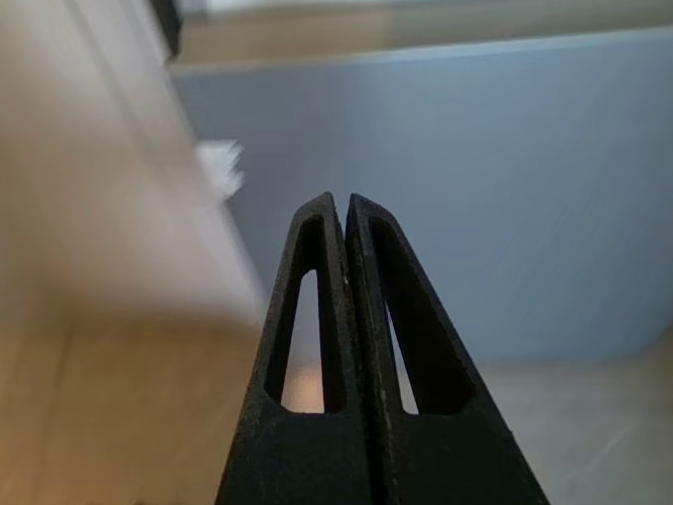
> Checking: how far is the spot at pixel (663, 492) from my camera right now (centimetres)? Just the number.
110.6
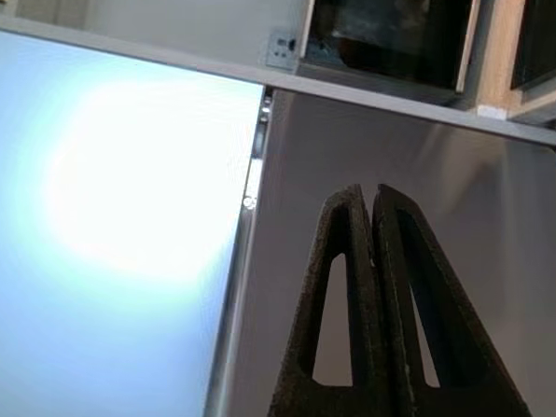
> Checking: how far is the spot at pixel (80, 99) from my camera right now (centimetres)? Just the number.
70.3
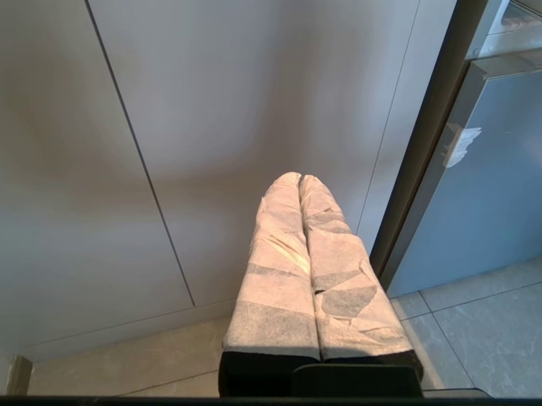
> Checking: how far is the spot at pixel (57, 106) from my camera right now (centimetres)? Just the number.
51.4
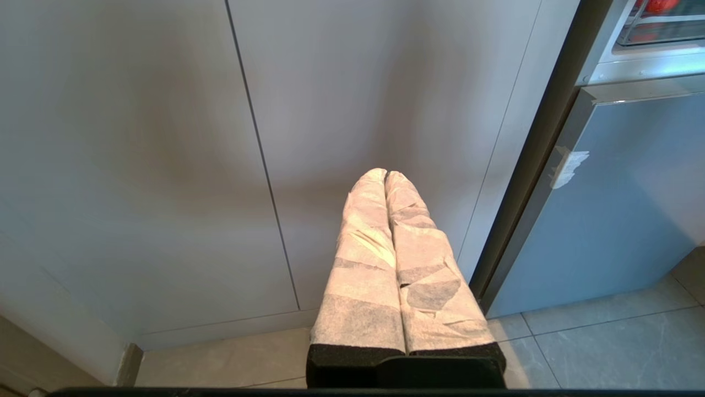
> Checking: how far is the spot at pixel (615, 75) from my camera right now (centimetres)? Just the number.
64.5
